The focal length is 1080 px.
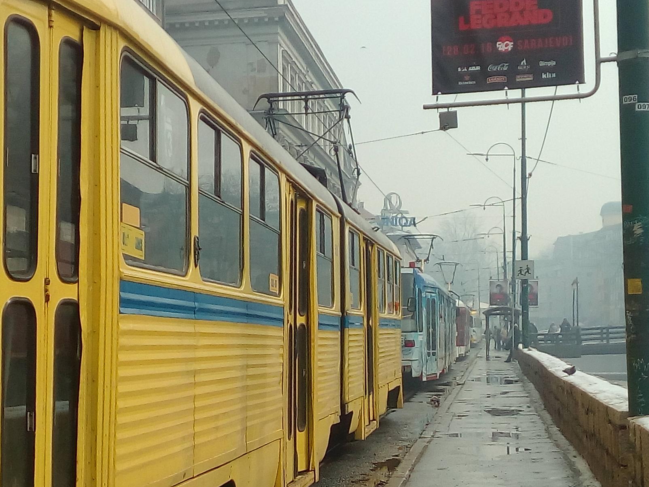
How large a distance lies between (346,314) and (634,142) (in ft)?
13.5

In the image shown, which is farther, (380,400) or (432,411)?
(432,411)

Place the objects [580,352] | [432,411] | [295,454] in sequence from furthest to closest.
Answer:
[580,352] → [432,411] → [295,454]

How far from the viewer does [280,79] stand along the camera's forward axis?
44.0 m

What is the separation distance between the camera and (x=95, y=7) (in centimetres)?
421

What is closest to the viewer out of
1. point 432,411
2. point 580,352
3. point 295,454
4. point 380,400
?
point 295,454

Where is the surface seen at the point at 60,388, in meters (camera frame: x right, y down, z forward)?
(-0.96, 0.52, 3.84)

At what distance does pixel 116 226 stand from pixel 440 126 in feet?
41.8

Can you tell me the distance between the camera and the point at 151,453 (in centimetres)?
474

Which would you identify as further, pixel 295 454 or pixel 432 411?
pixel 432 411

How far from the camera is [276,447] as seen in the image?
789cm

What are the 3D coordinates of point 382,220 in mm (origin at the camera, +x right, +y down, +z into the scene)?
(2715, -1074, 52058)

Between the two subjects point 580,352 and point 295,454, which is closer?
point 295,454

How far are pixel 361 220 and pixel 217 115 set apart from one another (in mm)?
7092

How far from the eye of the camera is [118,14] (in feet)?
14.6

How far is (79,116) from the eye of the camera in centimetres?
410

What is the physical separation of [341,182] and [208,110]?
604 cm

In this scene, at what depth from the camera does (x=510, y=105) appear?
1174cm

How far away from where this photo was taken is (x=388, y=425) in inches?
736

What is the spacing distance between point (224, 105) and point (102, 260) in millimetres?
2563

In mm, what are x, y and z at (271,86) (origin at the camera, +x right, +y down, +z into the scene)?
(-2158, -6213, 43482)

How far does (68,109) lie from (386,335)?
1254cm

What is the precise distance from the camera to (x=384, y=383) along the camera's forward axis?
1587 centimetres
